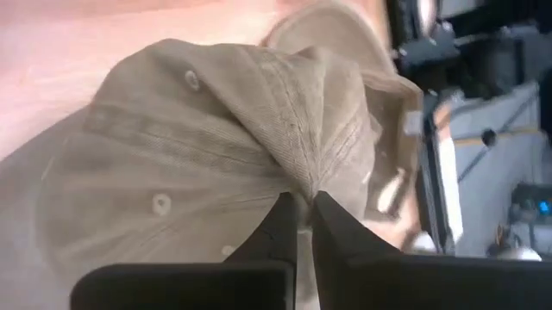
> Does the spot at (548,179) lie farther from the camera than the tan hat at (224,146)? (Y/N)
Y
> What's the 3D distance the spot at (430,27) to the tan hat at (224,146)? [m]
The direct distance between the spot at (430,27) and the tan hat at (224,146) works out to 0.556m.
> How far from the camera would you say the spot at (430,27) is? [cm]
The spot at (430,27) is at a depth of 50.9cm.
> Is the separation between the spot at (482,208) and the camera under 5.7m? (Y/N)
Y
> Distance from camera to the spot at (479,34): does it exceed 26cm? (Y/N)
Y
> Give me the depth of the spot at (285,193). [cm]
In camera coordinates, the spot at (285,193) has a depth of 10.4cm.
